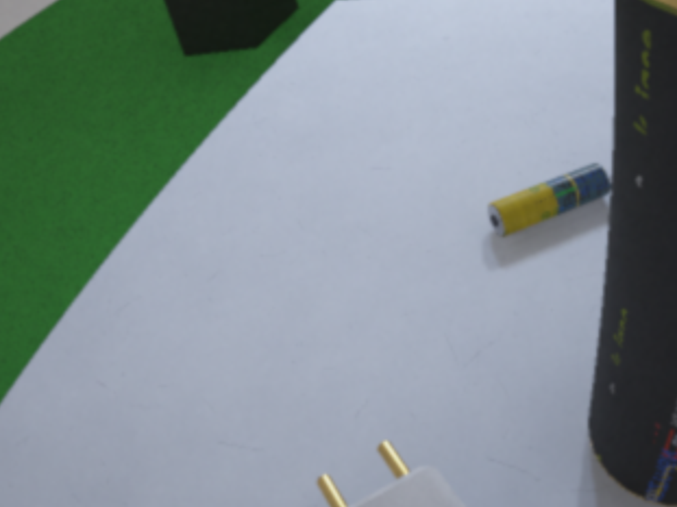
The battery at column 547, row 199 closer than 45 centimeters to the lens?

Yes

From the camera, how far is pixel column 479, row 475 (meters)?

About 0.166 meters from the camera.

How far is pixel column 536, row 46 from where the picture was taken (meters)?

Its depth is about 0.359 meters.

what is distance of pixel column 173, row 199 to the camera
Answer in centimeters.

It's roughly 31.6 centimeters from the lens.

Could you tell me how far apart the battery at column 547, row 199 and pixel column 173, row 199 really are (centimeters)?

About 18.6 centimeters apart.

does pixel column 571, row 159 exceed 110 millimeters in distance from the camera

Yes

